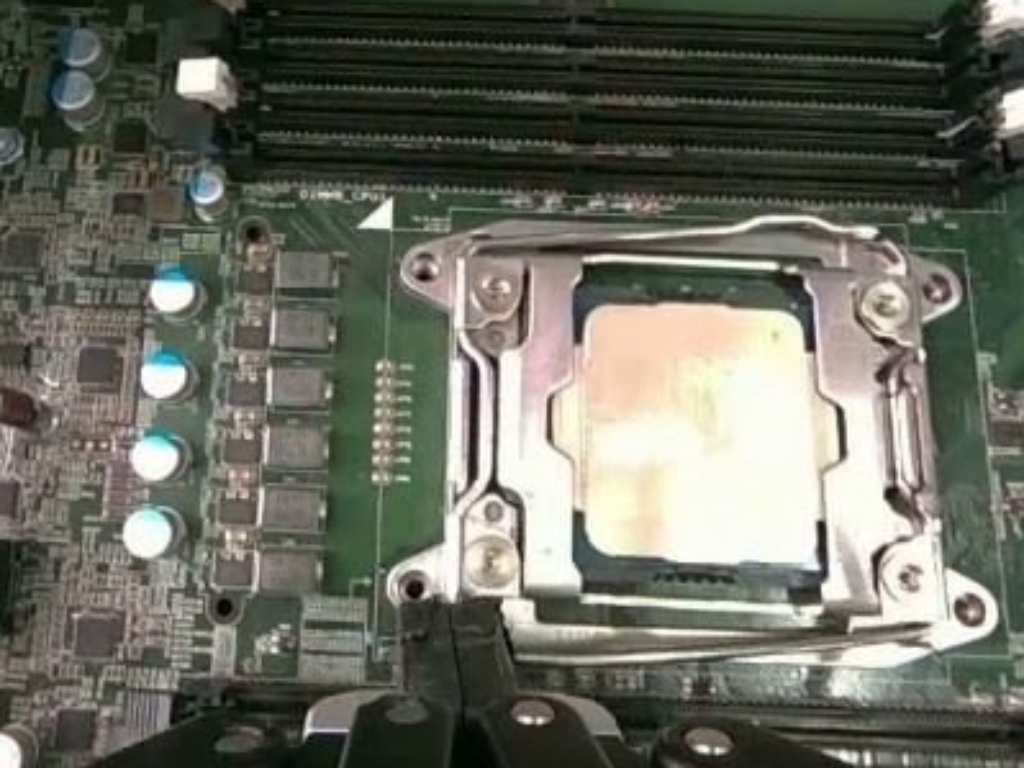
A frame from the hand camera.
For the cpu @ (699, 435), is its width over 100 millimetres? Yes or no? no
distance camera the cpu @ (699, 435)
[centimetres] ~17.2 centimetres
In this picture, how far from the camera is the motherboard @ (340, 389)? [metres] ~0.182 metres
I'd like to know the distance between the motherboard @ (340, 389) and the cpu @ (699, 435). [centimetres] ~6.2 centimetres
